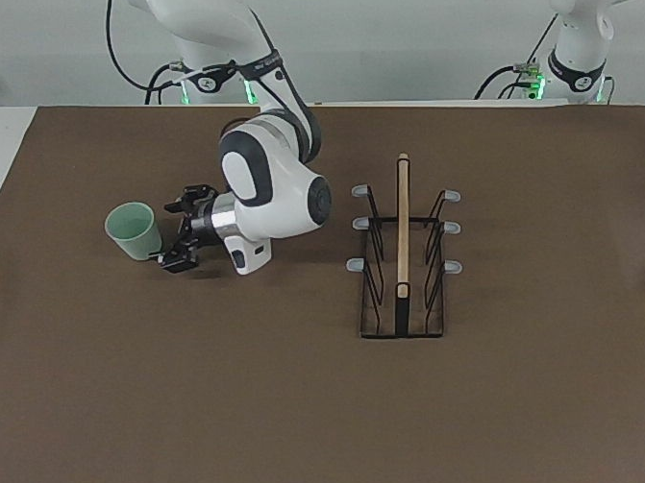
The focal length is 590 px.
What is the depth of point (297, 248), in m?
1.041
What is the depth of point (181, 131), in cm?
119.5
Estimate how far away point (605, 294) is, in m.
0.993
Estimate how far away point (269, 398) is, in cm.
88.1
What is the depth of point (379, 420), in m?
0.867
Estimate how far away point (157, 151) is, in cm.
116.2
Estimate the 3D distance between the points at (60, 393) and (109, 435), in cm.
10.9
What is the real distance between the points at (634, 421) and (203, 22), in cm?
82.5
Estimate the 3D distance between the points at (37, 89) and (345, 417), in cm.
171.0
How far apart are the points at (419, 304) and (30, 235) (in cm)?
69.5
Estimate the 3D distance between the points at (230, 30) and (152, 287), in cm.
45.6
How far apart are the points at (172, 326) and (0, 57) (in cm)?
143.5
